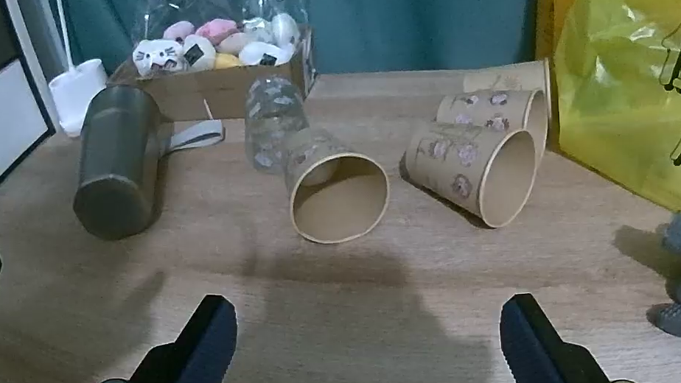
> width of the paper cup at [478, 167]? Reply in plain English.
Width-wise, the paper cup at [478, 167] comes in at 2.4 inches.
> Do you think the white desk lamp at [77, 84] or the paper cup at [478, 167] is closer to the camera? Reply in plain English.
Between the paper cup at [478, 167] and the white desk lamp at [77, 84], the nearer to the camera turns out to be the paper cup.
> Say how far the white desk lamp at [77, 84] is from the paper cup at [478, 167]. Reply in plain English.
The actual distance between the white desk lamp at [77, 84] and the paper cup at [478, 167] is close to 21.5 inches.
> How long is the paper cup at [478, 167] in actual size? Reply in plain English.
At full length, the paper cup at [478, 167] measures close to 3.8 inches.
